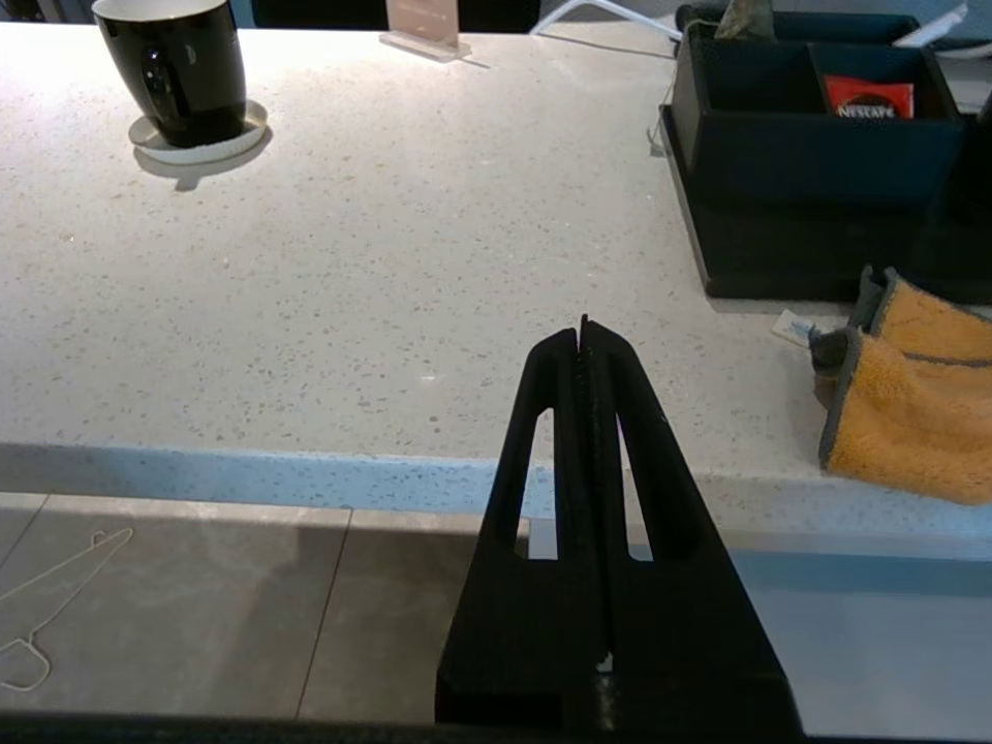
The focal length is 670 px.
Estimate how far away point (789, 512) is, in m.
0.30
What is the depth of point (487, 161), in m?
0.50
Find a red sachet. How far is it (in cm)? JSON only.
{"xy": [865, 99], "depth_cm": 45.7}
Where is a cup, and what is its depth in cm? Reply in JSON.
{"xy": [172, 37], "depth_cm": 45.0}
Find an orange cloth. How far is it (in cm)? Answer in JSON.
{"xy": [989, 411], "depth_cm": 27.2}
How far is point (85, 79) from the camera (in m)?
0.62
